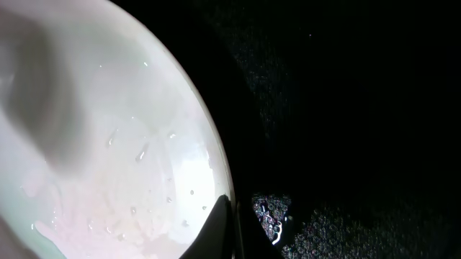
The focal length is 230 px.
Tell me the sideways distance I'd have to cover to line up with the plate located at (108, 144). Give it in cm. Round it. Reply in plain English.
Roughly 6 cm to the left.
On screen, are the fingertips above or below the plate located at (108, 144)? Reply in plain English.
The fingertips appear below the plate located at (108, 144) in the photo.
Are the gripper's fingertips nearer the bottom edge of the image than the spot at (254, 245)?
No.
